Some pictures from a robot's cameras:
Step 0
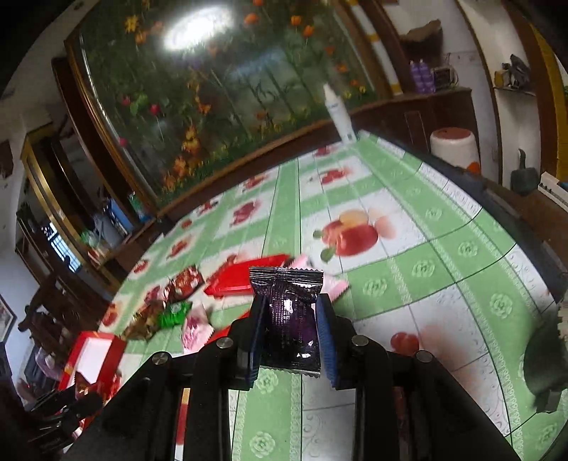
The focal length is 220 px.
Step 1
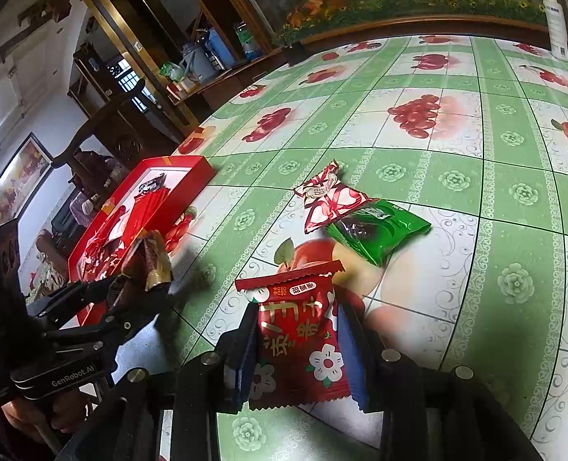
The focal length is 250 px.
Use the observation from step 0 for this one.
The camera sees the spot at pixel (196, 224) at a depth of 58.7 centimeters.
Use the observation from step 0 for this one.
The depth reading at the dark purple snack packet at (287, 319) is 11.2 centimeters.
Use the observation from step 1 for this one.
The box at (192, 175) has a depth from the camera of 29.0 centimeters.
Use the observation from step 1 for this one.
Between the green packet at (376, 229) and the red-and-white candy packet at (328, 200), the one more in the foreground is the green packet.
